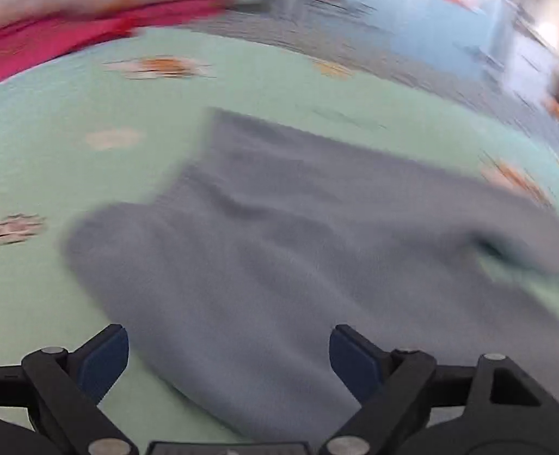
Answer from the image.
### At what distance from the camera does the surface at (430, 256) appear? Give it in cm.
28.7 cm

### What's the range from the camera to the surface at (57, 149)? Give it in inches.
11.8 in

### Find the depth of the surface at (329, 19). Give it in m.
2.082 m

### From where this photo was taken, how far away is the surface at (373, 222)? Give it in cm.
30.1 cm

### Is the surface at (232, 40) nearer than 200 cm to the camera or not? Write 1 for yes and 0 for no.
1

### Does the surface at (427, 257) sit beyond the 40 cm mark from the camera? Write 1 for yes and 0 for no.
0

